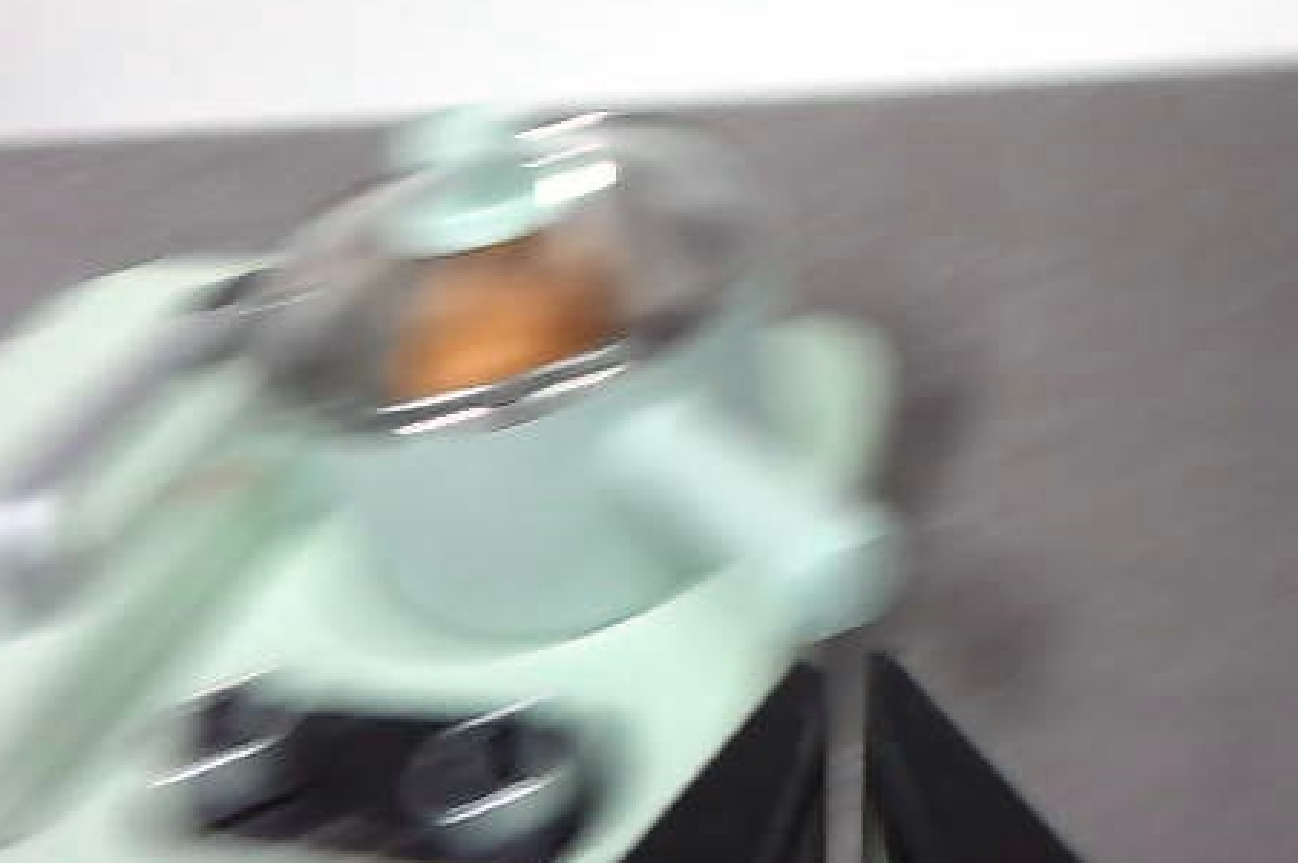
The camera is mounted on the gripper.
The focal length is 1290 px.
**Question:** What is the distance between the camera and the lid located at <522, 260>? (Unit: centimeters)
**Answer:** Maybe 38.2 cm.

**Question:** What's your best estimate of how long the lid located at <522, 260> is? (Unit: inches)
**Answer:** About 5.9 in.

